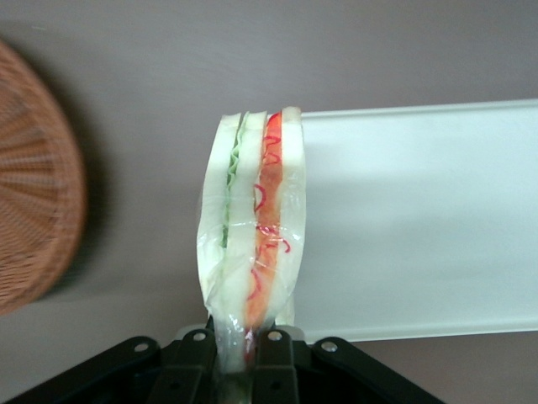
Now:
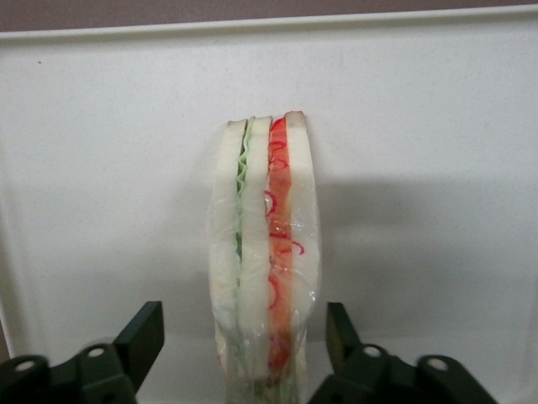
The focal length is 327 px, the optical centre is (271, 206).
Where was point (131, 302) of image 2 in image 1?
[323, 266]
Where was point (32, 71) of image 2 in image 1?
hidden
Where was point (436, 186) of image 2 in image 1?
[508, 190]
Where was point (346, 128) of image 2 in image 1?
[460, 159]
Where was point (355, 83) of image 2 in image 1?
[466, 135]
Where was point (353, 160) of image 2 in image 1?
[462, 177]
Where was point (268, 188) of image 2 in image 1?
moved
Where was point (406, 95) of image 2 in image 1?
[494, 141]
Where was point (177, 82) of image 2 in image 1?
[367, 135]
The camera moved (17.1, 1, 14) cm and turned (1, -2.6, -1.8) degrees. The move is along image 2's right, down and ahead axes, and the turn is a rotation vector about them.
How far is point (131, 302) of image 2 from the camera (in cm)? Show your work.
In image 1: (323, 266)
Lens distortion: small
Without the rotation = (323, 266) rotated by (-1, 2.6, 1.8) degrees = (337, 274)
Shift in x = 337 - 131 = 206 px
Pixels from centre = 337 - 271 = 66 px
Depth = (focal length * move right - pixels from centre * move ahead) / shift = (327 * 17.1 - 66 * 14) / 206 = (5591.7 - 924) / 206 = 4667.7 / 206 = 22.7 cm
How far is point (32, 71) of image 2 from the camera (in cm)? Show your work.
In image 1: hidden, so can't triangulate
Depth by eye ~ 19.4 cm
